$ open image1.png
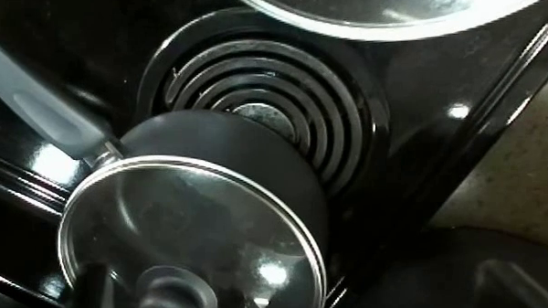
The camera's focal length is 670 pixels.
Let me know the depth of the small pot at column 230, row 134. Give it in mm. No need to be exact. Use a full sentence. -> From the lens, the small pot at column 230, row 134 is about 445 mm away.
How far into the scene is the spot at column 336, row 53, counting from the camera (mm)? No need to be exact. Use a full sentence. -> The camera depth at the spot at column 336, row 53 is 463 mm.
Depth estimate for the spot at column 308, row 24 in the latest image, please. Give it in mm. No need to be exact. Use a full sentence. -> The distance from the camera to the spot at column 308, row 24 in the latest image is 379 mm.
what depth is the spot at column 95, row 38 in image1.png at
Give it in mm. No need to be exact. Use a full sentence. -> The range from the camera to the spot at column 95, row 38 in image1.png is 487 mm.
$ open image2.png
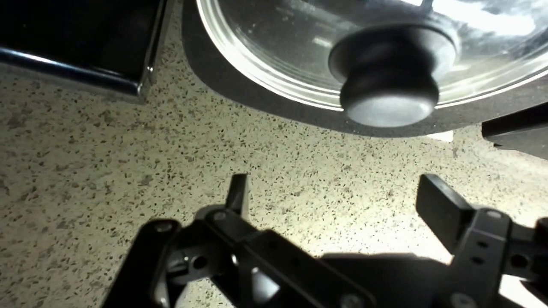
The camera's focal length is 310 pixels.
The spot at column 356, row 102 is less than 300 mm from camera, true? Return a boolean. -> True
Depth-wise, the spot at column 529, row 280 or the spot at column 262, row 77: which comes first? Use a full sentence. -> Weighing the spot at column 529, row 280 against the spot at column 262, row 77 for camera distance, the nearer is the spot at column 529, row 280.
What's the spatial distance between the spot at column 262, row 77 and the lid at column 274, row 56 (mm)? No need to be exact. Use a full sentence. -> The segment joining the spot at column 262, row 77 and the lid at column 274, row 56 has a length of 19 mm.
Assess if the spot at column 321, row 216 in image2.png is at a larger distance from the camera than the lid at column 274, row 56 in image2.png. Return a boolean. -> True
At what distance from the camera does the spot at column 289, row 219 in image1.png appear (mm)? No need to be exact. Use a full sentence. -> The depth of the spot at column 289, row 219 in image1.png is 420 mm.
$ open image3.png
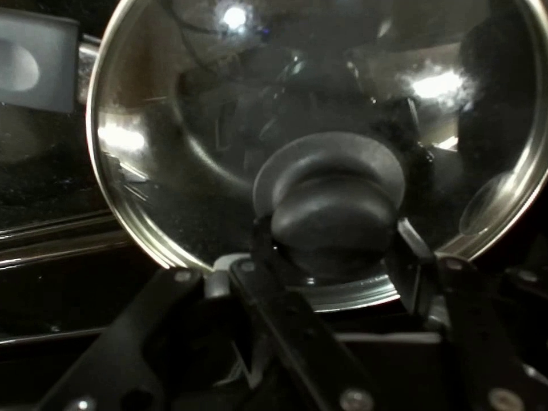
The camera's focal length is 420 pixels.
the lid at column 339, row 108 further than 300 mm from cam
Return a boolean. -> False
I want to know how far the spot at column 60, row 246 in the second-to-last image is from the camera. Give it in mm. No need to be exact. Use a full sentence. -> From the lens, the spot at column 60, row 246 in the second-to-last image is about 255 mm away.
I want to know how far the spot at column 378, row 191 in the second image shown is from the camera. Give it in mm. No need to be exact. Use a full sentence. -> The depth of the spot at column 378, row 191 in the second image shown is 383 mm.
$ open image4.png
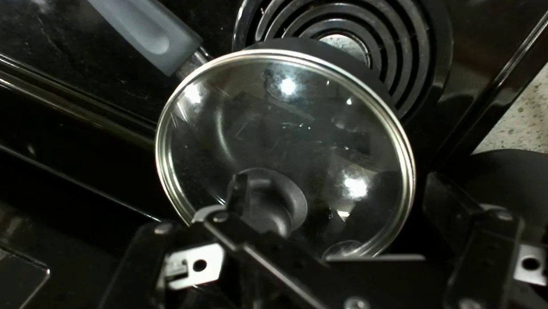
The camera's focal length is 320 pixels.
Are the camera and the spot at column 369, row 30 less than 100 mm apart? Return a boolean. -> False
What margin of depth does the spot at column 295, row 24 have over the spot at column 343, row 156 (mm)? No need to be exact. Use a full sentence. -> In this image, the spot at column 295, row 24 is behind the spot at column 343, row 156 by roughly 36 mm.
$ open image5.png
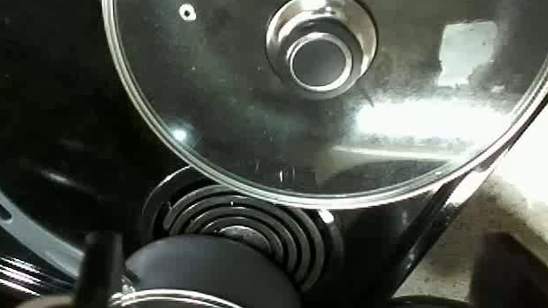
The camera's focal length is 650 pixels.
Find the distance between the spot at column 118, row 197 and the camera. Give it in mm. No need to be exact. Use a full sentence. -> The image puts the spot at column 118, row 197 at a depth of 577 mm.
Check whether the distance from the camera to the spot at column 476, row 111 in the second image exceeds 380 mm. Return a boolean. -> False
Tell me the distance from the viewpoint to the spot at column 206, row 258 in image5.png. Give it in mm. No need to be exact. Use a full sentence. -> The distance from the camera to the spot at column 206, row 258 in image5.png is 536 mm.
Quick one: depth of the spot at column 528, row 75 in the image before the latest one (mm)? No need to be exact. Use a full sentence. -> The spot at column 528, row 75 in the image before the latest one lies at roughly 250 mm from the camera.
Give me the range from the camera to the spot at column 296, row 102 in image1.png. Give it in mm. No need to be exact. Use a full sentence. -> The spot at column 296, row 102 in image1.png sits 485 mm from the camera.
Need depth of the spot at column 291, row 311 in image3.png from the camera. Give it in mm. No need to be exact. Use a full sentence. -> The distance from the camera to the spot at column 291, row 311 in image3.png is 97 mm.
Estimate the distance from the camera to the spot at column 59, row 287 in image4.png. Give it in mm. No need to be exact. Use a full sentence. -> The z-distance from the camera to the spot at column 59, row 287 in image4.png is 218 mm.
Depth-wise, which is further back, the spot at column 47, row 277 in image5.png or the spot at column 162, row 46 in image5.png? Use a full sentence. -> Of the two, the spot at column 47, row 277 in image5.png and the spot at column 162, row 46 in image5.png, the farther is the spot at column 47, row 277 in image5.png.
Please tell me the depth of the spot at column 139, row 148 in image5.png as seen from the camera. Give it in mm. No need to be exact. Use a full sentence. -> The camera is separated from the spot at column 139, row 148 in image5.png by 544 mm.
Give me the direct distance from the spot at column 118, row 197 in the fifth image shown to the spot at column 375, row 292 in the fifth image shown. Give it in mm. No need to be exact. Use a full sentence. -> The spot at column 375, row 292 in the fifth image shown lies at a distance from the spot at column 118, row 197 in the fifth image shown of about 250 mm.
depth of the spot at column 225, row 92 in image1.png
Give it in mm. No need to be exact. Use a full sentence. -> Along the camera's viewing axis, the spot at column 225, row 92 in image1.png is 487 mm out.
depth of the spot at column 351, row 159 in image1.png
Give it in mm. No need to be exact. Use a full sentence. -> The estimated depth of the spot at column 351, row 159 in image1.png from the camera is 500 mm.
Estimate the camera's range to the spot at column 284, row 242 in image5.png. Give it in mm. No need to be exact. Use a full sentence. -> The distance from the camera to the spot at column 284, row 242 in image5.png is 578 mm.
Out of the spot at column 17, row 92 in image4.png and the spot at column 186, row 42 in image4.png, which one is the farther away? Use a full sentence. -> Of the pair the spot at column 17, row 92 in image4.png and the spot at column 186, row 42 in image4.png, the one farther out is the spot at column 17, row 92 in image4.png.
